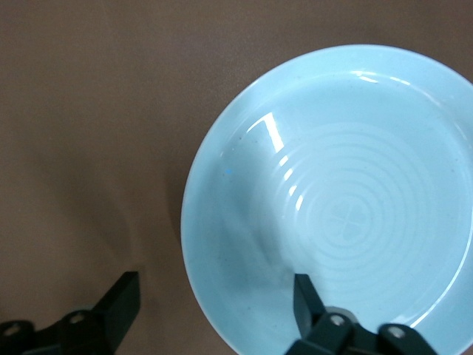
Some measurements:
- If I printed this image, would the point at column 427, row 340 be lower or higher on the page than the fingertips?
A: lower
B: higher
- A
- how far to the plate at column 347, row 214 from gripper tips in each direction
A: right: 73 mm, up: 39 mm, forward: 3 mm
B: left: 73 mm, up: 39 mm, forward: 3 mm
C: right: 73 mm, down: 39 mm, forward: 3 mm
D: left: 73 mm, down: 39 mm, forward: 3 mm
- A
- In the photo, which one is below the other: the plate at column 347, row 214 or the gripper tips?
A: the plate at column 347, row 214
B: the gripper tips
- B
